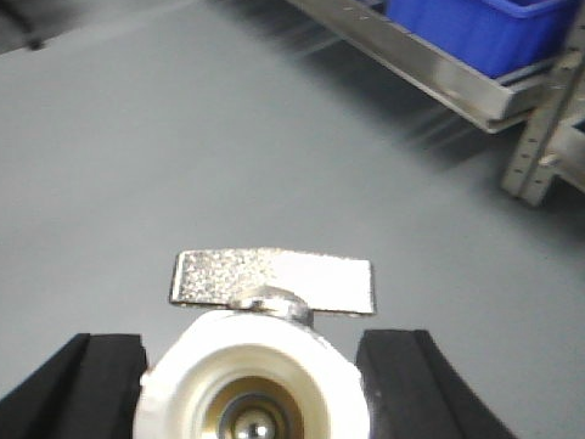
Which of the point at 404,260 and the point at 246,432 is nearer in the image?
the point at 246,432

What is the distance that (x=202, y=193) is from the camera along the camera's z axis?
1.567 m

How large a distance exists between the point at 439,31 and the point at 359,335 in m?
0.689

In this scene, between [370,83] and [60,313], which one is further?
[370,83]

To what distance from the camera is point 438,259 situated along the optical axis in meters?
1.473

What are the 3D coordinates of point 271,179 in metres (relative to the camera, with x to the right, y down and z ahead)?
(-0.056, -0.109, 1.623)

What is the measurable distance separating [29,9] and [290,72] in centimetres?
102.7

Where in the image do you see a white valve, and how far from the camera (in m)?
[256,403], 0.112 m

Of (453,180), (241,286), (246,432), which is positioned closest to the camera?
(246,432)

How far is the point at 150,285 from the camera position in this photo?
135.2 centimetres

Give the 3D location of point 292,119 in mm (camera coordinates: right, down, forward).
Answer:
(0, -298, 1789)

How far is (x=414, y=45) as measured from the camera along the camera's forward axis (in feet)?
4.592

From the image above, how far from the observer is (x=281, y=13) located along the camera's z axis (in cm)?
216.1

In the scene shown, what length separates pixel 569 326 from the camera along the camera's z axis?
1.370 metres

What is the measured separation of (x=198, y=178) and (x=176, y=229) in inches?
7.34

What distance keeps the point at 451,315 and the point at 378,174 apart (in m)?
0.458

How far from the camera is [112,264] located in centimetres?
138.6

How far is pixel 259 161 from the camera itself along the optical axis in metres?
1.664

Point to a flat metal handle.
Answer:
[274,281]
